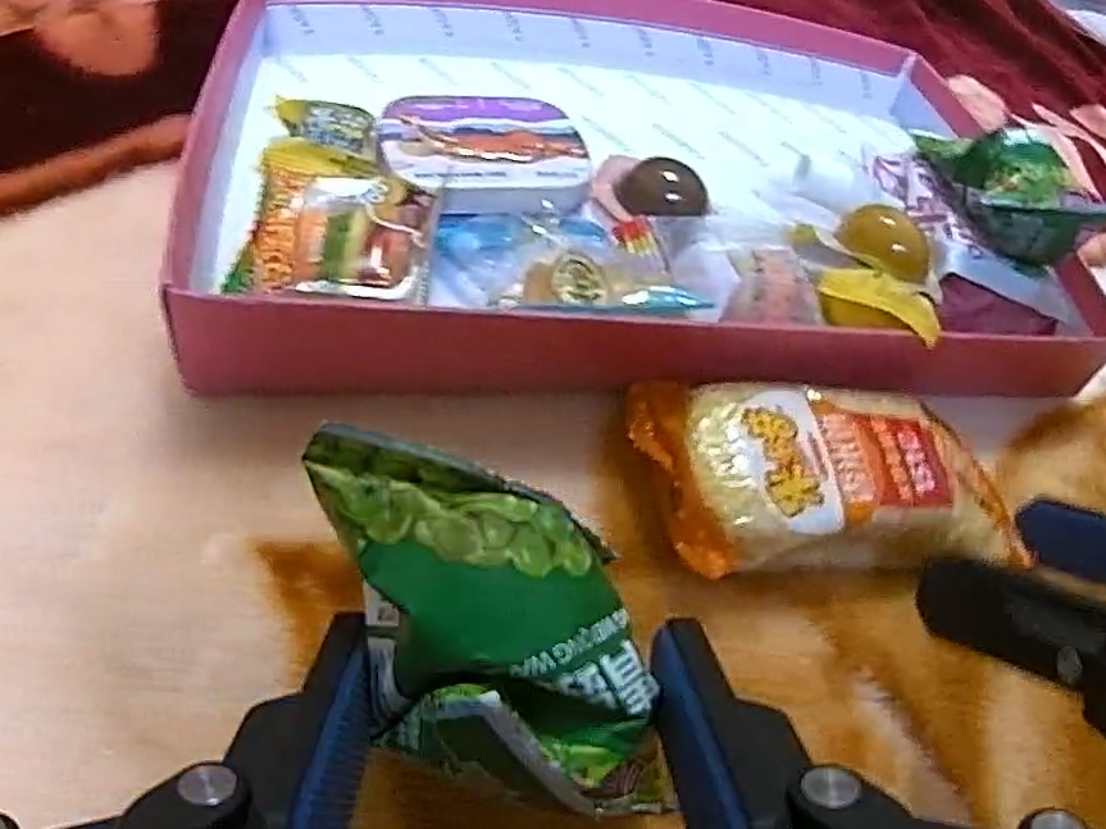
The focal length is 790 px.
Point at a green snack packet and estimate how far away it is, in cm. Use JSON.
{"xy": [510, 670], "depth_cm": 9.6}
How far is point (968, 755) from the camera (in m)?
0.145
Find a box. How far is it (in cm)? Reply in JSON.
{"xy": [360, 35], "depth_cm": 26.3}
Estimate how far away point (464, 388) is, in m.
0.177
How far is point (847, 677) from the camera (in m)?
0.153
